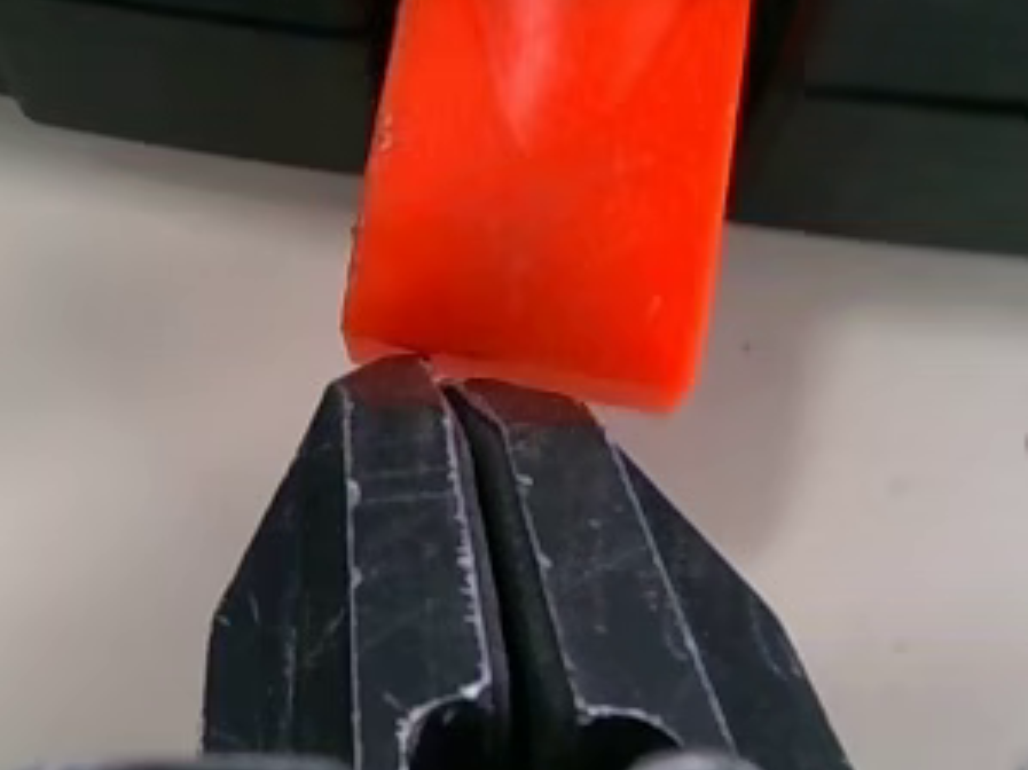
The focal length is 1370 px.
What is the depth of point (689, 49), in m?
0.106
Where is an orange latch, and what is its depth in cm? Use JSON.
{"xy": [551, 156], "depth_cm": 10.6}
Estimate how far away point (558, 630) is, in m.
0.066
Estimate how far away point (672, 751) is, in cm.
6.2
